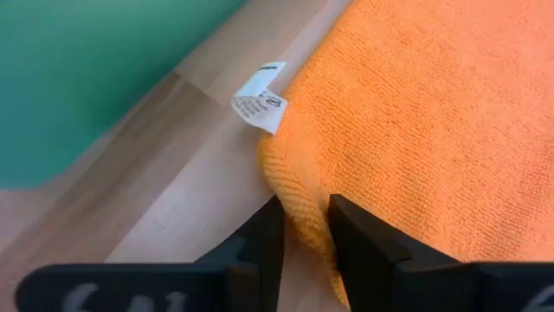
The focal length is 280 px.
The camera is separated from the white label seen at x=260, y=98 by 0.101 meters.
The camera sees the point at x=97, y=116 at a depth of 0.096 meters.
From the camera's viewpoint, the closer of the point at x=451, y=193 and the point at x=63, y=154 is the point at x=63, y=154.
